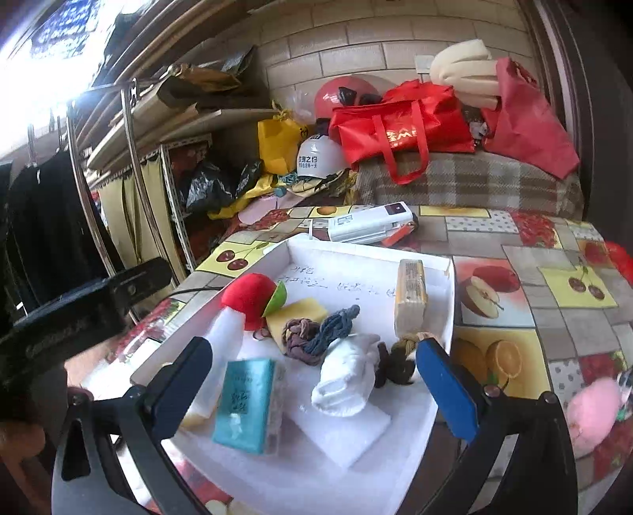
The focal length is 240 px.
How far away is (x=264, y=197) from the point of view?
2.890ft

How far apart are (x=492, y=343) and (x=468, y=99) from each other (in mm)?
730

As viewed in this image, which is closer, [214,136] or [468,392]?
[468,392]

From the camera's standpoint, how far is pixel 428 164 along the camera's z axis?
0.57 meters

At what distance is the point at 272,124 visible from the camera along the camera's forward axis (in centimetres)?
75.9

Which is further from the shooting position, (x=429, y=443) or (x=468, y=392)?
(x=429, y=443)

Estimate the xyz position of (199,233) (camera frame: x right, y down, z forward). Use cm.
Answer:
(-53.9, -15.9, 104.4)

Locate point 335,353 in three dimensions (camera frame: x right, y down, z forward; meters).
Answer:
(0.016, 0.064, 0.175)

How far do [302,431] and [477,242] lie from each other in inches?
15.70

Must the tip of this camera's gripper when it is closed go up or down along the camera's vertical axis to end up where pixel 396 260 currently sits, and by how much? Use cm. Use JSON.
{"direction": "up", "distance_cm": 4.6}

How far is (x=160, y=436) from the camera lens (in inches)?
2.12

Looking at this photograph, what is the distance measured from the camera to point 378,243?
1.338 feet

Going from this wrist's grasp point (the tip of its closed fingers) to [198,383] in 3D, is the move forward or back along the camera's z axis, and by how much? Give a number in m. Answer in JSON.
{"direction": "back", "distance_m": 0.041}

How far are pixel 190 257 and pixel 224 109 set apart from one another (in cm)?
65.2

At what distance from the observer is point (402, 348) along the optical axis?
0.635ft

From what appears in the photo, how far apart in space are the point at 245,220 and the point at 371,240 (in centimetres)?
64.0

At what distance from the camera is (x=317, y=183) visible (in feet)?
2.60

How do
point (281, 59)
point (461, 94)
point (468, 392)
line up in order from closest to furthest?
point (468, 392)
point (461, 94)
point (281, 59)

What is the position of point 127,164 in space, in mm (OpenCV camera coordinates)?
(-975, -540, 904)

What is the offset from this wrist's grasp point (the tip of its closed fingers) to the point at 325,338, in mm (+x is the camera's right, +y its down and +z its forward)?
(8, 19, 58)

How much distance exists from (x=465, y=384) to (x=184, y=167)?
1.16 meters

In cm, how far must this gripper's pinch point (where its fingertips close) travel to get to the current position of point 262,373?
6.4

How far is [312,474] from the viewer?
0.421 feet

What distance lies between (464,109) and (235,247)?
0.80 metres

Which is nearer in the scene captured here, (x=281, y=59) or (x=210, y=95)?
(x=210, y=95)

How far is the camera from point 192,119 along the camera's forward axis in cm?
62.3

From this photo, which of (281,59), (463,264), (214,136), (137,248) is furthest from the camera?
(137,248)
